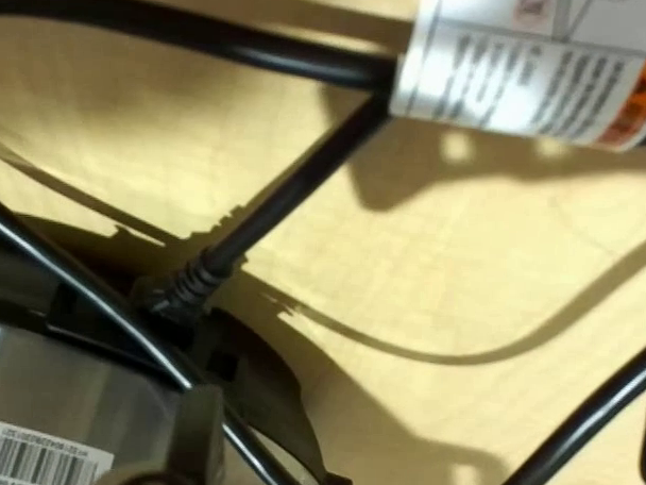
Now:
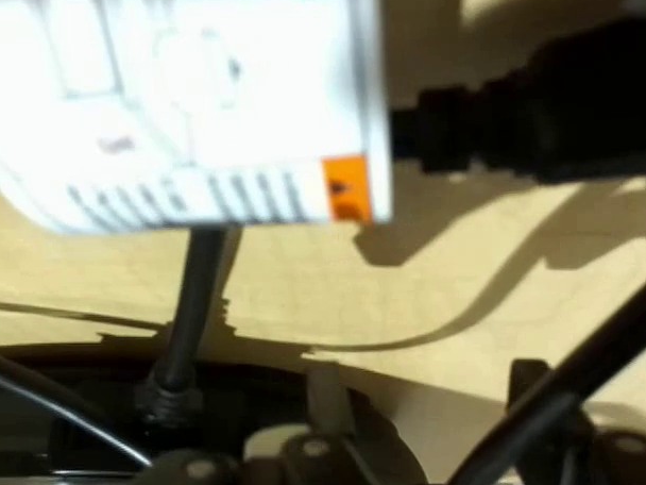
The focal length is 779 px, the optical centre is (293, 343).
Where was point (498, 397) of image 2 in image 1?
[410, 420]
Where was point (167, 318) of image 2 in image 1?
[200, 227]
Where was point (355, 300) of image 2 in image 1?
[374, 259]
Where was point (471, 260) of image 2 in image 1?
[494, 244]
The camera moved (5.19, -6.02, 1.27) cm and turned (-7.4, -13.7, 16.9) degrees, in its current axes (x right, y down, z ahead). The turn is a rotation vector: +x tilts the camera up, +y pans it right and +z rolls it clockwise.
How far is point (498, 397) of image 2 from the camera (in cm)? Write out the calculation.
In image 1: (410, 420)
Lens distortion: small
With the camera's turn undone = (410, 420) rotated by (7.4, 13.7, -16.9) degrees = (612, 253)
Disparity in y = 253 − 397 = -144 px
Pixels from centre = 253 − 343 = -90 px
Depth = (focal length × move down − pixels from centre × move ahead) / disparity = (779 × (-6.02) − (-90) × 1.27) / (-144) = (-4689.58 − (-114.3)) / (-144) = -4575.28 / (-144) = 31.8 cm
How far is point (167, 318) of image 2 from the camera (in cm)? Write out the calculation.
In image 1: (200, 227)
Lens distortion: small
With the camera's turn undone = (200, 227) rotated by (7.4, 13.7, -16.9) degrees = (339, 129)
Disparity in y = 129 − 318 = -189 px
Pixels from centre = 129 − 343 = -214 px
Depth = (focal length × move down − pixels from centre × move ahead) / disparity = (779 × (-6.02) − (-214) × 1.27) / (-189) = (-4689.58 − (-271.78)) / (-189) = -4417.8 / (-189) = 23.4 cm
